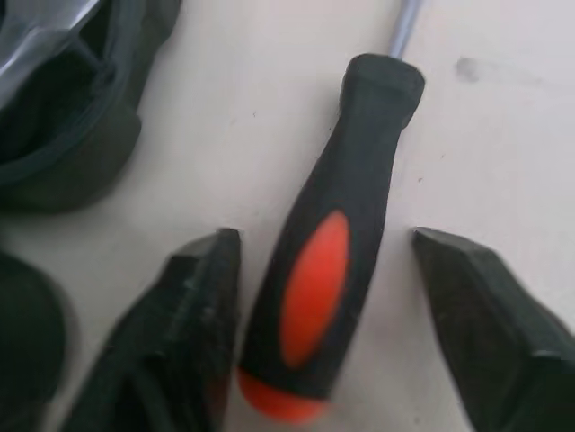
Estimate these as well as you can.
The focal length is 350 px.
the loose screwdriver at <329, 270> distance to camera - 7.7 cm
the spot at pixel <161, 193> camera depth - 10.2 cm
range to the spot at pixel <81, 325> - 9.2 cm
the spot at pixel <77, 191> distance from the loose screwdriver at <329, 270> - 6.9 cm
